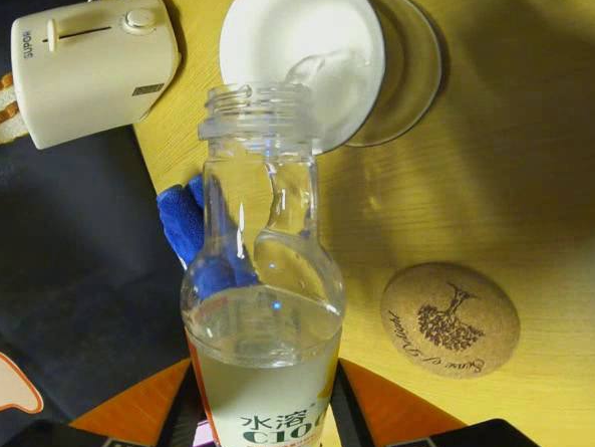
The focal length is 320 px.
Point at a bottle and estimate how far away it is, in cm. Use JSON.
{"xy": [262, 291], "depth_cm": 8.9}
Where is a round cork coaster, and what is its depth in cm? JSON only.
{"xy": [450, 316], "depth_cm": 15.0}
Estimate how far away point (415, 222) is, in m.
0.153
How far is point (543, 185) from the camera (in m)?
0.093
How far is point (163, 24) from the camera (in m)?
0.228
